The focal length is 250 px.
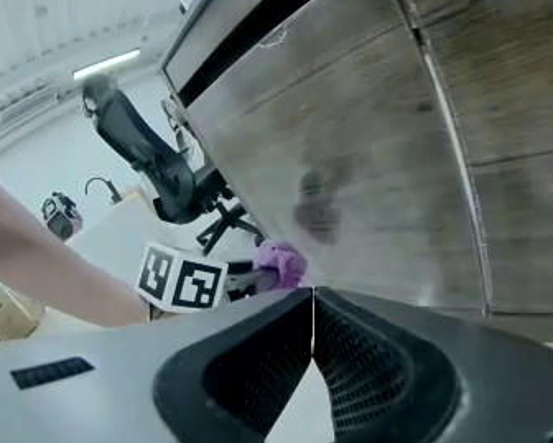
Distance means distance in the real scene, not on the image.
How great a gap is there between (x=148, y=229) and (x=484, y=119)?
1.646 meters

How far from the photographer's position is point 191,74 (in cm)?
32.6

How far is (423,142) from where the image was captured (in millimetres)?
192

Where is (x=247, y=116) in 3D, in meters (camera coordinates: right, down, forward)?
(-0.041, -0.138, 0.313)

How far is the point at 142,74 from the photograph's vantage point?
13.593 ft

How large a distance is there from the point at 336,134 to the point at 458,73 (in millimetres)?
134

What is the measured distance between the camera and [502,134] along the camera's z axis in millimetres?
142

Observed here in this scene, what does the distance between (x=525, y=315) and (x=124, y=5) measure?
14.633 ft

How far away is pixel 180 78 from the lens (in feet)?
1.144

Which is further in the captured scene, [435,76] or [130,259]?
[130,259]

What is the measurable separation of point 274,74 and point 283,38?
0.044 metres

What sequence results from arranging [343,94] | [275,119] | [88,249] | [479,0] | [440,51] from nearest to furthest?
[479,0]
[440,51]
[343,94]
[275,119]
[88,249]

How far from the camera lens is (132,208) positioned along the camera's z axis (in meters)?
1.440

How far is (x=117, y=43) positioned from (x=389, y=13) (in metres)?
4.527

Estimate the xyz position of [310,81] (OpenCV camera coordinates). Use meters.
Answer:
(0.032, -0.139, 0.222)

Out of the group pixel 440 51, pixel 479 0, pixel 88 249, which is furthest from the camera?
pixel 88 249

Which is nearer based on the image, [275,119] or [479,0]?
[479,0]

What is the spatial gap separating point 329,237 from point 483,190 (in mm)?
230

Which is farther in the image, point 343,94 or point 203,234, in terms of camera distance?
point 203,234

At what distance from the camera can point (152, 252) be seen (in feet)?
0.947

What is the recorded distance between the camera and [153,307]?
0.280 m

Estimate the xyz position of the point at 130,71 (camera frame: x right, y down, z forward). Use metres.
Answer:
(-2.900, -2.702, 3.954)

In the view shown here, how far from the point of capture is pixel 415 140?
196 millimetres
